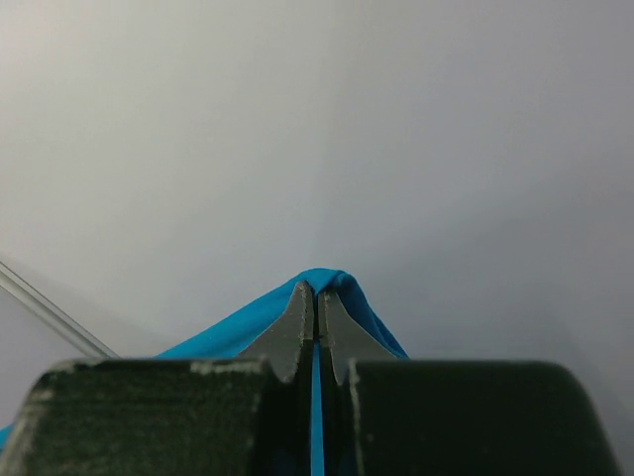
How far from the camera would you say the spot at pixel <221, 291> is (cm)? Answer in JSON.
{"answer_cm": 48.8}
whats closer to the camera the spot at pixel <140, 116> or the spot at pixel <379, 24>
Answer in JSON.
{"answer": "spot at pixel <379, 24>"}
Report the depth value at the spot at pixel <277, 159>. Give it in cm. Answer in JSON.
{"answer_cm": 33.2}
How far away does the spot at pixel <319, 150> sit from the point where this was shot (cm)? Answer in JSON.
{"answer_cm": 31.0}
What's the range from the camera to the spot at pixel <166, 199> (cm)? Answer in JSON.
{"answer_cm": 42.5}
